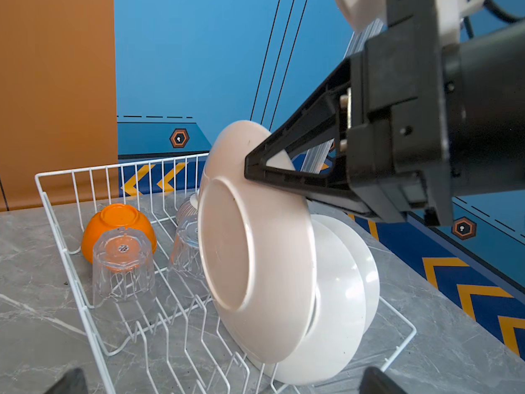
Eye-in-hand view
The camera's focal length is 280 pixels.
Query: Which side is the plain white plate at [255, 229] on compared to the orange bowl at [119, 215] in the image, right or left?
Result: right
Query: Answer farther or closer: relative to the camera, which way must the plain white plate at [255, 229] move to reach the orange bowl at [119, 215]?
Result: farther
